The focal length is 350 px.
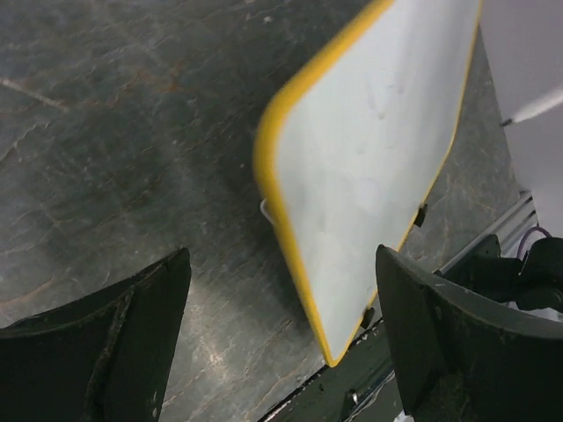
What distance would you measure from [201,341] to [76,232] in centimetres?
12.6

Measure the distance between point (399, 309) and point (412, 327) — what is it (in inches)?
0.44

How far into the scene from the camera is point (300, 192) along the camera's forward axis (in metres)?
0.15

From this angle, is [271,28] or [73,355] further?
[271,28]

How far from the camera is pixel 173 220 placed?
27.4 cm

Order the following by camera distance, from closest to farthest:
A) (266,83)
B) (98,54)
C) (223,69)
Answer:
(98,54) → (223,69) → (266,83)

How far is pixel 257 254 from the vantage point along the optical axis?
1.039 feet

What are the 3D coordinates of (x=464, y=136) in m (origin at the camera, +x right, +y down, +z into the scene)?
(0.295, -0.125, 0.568)

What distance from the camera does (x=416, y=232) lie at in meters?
0.47

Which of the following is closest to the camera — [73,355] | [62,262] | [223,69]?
[73,355]

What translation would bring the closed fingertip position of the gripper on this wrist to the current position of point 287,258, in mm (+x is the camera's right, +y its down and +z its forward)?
(2, 4, 25)

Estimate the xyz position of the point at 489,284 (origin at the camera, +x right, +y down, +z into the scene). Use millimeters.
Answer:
(290, 104, 489)

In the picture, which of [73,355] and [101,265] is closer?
[73,355]

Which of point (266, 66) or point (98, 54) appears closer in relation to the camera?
point (98, 54)

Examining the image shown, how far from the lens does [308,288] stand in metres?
0.20

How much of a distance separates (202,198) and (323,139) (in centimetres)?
16.1

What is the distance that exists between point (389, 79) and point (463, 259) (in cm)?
41.5

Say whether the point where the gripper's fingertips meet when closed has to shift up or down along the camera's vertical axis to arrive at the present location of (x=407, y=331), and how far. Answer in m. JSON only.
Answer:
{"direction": "down", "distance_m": 0.018}

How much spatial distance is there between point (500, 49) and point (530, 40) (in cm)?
4.8

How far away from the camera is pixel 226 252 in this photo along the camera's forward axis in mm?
299

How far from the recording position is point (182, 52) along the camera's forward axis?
0.950 feet

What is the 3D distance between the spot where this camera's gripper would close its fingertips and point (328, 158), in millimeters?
54

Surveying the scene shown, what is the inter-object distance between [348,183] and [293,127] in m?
0.08

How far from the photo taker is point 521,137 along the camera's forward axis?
671 millimetres

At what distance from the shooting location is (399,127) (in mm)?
251

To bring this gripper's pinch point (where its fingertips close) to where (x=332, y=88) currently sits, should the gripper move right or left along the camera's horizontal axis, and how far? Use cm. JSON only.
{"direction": "right", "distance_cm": 2.2}

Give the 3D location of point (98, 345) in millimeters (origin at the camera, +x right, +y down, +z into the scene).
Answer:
(-42, 30, 76)
